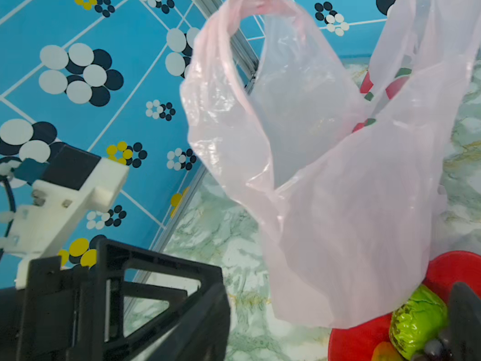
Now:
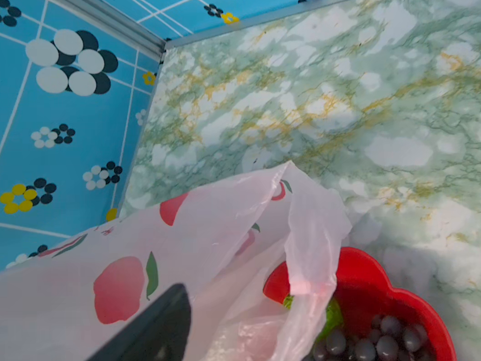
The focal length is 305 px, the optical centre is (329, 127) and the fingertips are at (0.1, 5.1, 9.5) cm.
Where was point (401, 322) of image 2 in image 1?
out of view
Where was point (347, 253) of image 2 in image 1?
[460, 255]
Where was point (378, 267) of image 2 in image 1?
out of view
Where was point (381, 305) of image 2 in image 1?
out of view
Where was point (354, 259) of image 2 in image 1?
[470, 262]
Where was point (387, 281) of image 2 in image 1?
out of view
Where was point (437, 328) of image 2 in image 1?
out of view
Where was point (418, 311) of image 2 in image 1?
out of view
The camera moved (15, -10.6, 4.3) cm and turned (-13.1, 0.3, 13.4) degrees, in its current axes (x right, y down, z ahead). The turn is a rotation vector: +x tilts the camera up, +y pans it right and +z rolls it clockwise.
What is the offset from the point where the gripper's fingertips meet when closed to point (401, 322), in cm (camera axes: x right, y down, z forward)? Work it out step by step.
Same point in image 1: out of view, so can't triangulate
Depth ≈ 30.4 cm
Right of the camera ≈ 7.1 cm
Down from the camera ≈ 18.2 cm
Offset = (right, down, depth) - fingertips = (7.1, 18.2, 30.4) - (0.1, 5.1, 9.5) = (7.0, 13.1, 20.9) cm
If I closed now, would that point be between the fingertips? no
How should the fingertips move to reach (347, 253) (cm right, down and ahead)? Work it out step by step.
Same point in image 1: (460, 255)
Lens distortion: small
With the camera's turn undone = (460, 255) rotated by (13.1, -0.3, -13.4) degrees = (468, 148)
Shift in x = 468 - 347 = 121 px
Pixels from centre = 468 - 329 = 139 px
Depth = (focal length × move right - pixels from centre × move ahead) / shift = (305 × 15 - 139 × 4.3) / 121 = (4575 - 597.7) / 121 = 3977.3 / 121 = 32.9 cm
Right of the camera ≈ 1.8 cm
Down from the camera ≈ 12.7 cm
Offset = (right, down, depth) - fingertips = (1.8, 12.7, 32.9) - (0.1, 5.1, 9.5) = (1.7, 7.6, 23.4) cm
If I closed now, would that point be between the fingertips? no
